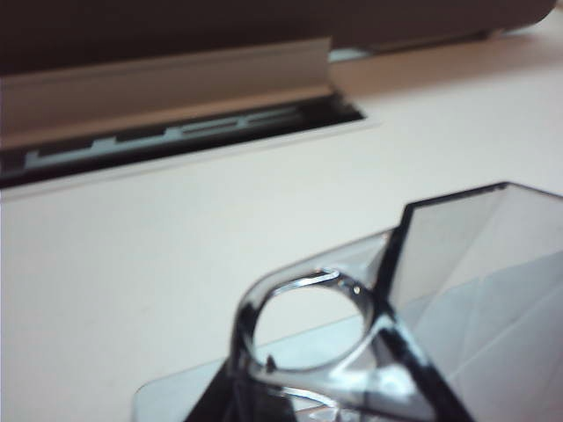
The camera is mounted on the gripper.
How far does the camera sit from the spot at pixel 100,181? Roughly 0.348 m.
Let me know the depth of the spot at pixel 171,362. Roughly 0.238 m.
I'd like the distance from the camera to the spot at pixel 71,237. Roughly 0.301 m.
